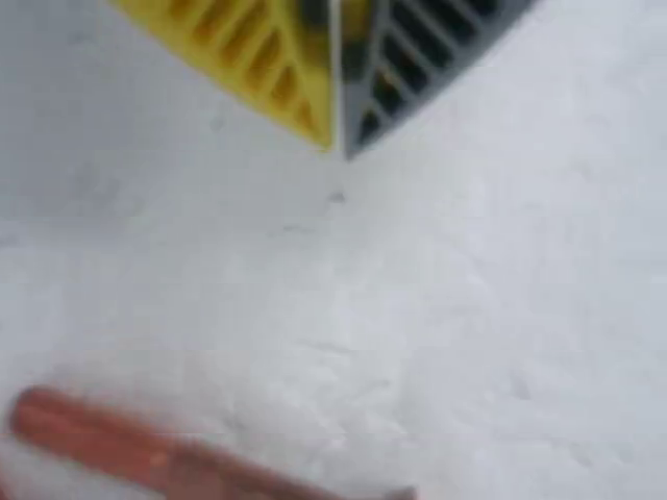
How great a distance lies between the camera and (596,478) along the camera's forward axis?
0.149 meters

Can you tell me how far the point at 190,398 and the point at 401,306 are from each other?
0.077 meters

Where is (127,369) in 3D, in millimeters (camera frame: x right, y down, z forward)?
(-65, 42, 160)

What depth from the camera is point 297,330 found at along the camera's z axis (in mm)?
162

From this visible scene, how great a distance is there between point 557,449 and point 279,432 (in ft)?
0.291

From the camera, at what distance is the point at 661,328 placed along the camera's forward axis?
16.1 centimetres

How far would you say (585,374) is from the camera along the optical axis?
0.518ft

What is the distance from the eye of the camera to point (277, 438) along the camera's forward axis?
6.07 inches

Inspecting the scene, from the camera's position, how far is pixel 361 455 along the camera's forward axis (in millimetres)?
152

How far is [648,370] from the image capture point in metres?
0.158

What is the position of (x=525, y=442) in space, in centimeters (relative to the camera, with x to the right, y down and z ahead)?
(6.5, 6.3, 15.2)

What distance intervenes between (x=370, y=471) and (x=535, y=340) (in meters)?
0.069

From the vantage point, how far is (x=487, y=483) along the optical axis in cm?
15.0

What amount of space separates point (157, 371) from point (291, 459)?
53 millimetres

